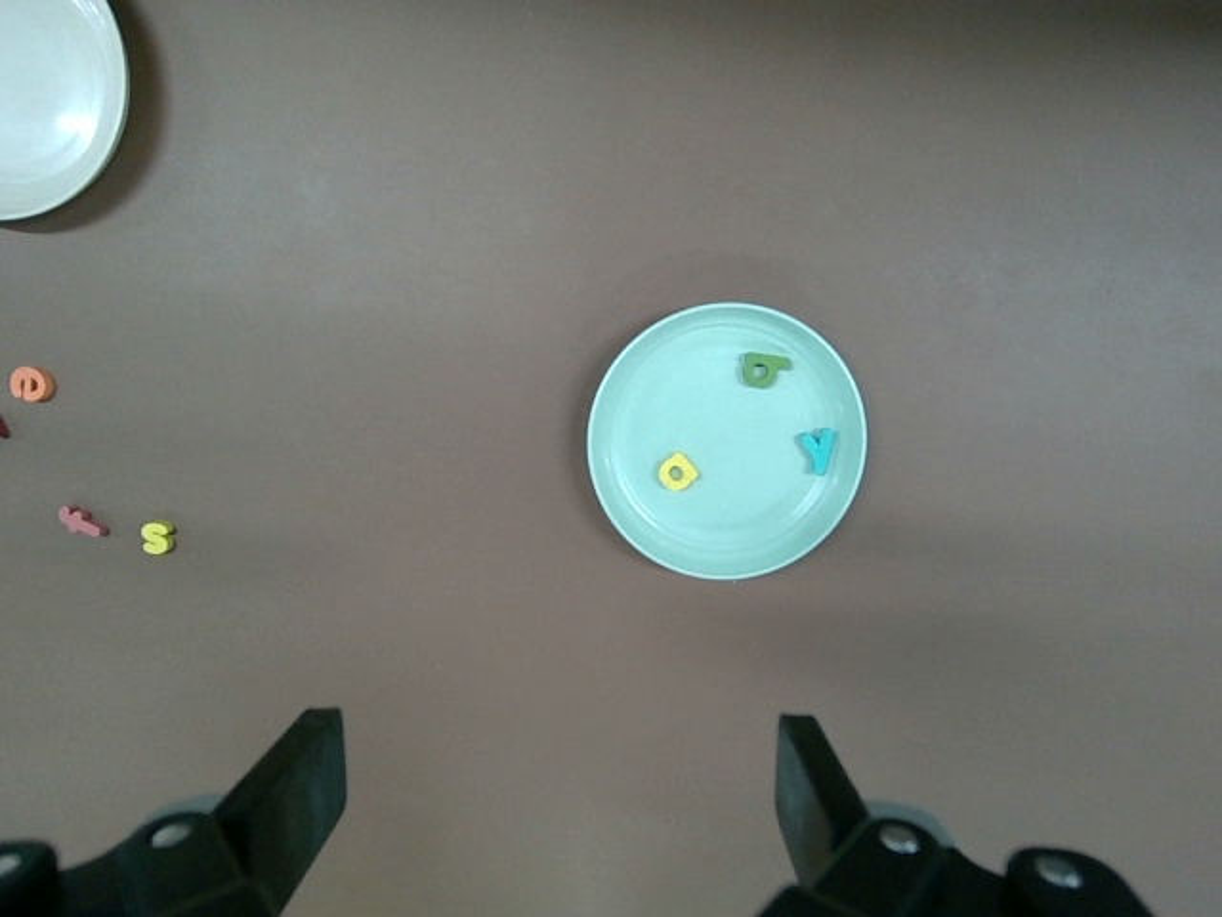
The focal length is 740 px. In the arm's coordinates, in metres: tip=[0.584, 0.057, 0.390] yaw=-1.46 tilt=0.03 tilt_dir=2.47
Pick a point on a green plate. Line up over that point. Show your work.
Green plate: at (640, 488)
Spot straight below the gripper: (606, 473)
Error right in the picture ≈ 0.025 m
Error up in the picture ≈ -0.013 m
Picture right, in the arm's axes = (cos(yaw), sin(yaw)) = (cos(-1.46), sin(-1.46)) = (0.111, -0.994)
Picture up, in the arm's axes = (-sin(yaw), cos(yaw)) = (0.994, 0.111)
Move = error right * picture right + error up * picture up = 0.025 * (0.111, -0.994) + (-0.013) * (0.994, 0.111) = (-0.010, -0.026) m
Goal = tip + move = (0.584, 0.057) + (-0.010, -0.026) = (0.574, 0.031) m
Distance to move = sqrt((-0.010)^2 + (-0.026)^2) = 0.028 m
Lined up to begin with (within 0.02 m)? 0.028 >= 0.02, so no
